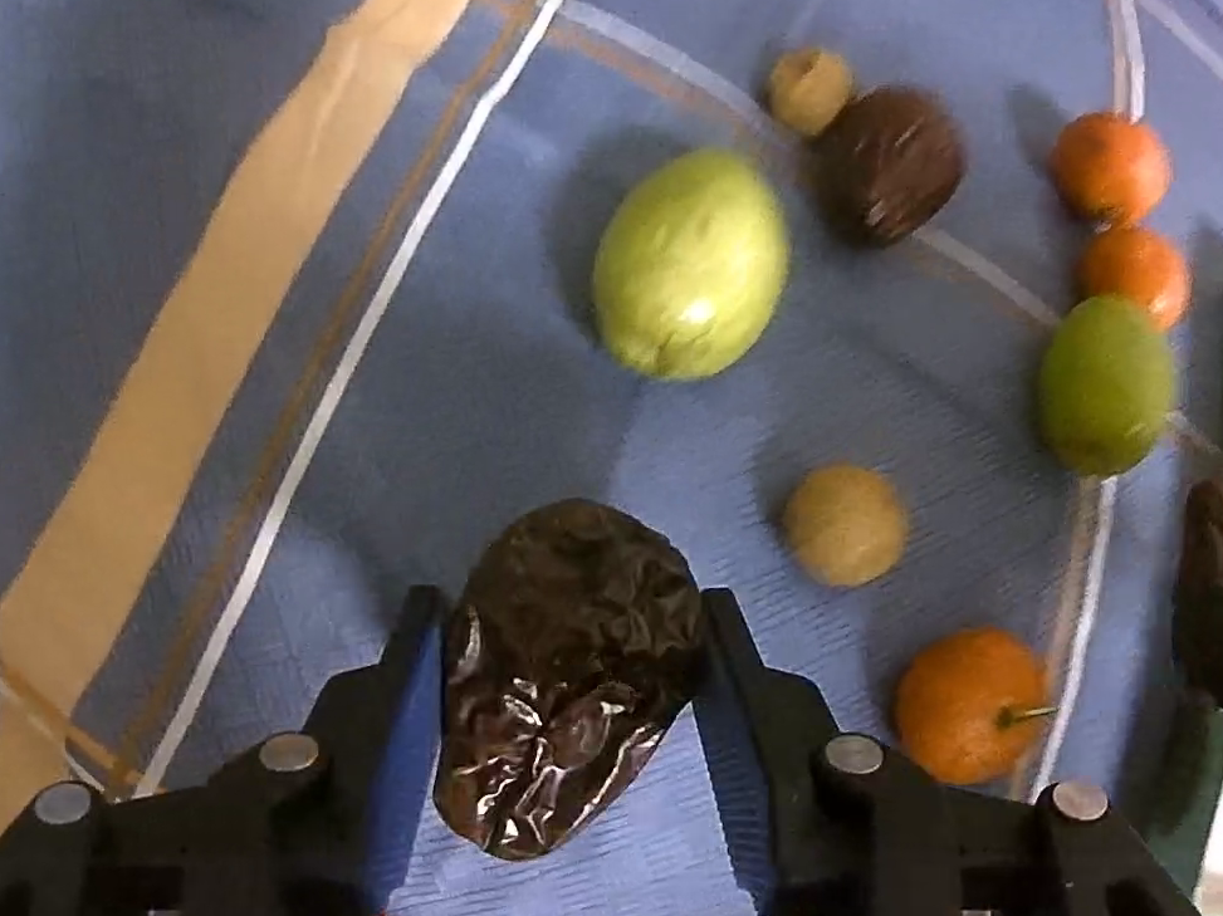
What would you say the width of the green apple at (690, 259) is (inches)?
Best guess: 1.5 inches.
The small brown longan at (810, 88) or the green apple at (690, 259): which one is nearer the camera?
The closer one is the green apple.
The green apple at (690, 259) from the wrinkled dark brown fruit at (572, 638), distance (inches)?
That's roughly 3.1 inches.
